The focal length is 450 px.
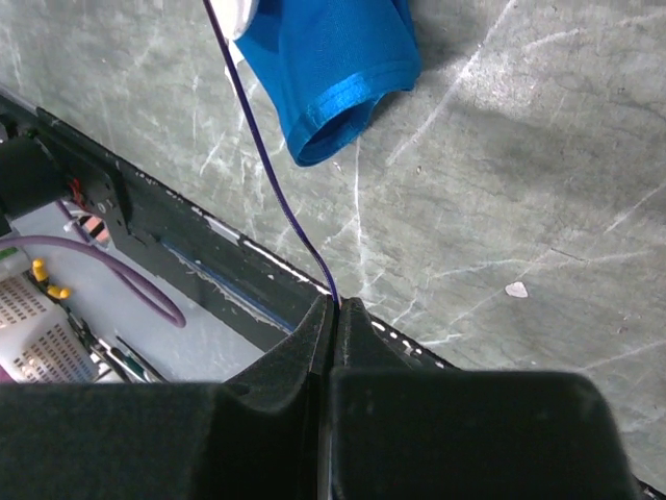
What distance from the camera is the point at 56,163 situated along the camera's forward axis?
0.409 m

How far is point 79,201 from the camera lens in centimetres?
44.3

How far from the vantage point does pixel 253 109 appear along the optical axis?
0.241m

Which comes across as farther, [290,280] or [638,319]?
[290,280]

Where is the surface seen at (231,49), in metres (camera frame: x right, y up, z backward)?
(-0.050, 0.100, -0.227)

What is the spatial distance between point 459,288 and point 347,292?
0.080 metres

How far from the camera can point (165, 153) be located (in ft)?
1.058

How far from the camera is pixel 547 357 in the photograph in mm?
208

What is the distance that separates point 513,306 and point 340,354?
0.139 metres

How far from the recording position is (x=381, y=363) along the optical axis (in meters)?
0.086

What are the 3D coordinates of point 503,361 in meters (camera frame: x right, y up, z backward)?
(0.088, -0.058, -0.227)

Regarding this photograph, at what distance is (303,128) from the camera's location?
169 mm

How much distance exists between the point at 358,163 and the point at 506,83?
0.080m

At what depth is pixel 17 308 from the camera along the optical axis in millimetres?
731

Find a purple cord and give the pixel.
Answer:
[261,146]

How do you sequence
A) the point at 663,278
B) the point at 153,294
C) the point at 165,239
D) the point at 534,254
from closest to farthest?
the point at 663,278 < the point at 534,254 < the point at 165,239 < the point at 153,294

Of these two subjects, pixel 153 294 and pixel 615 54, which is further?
pixel 153 294

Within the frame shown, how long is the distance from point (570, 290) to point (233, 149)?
0.197m
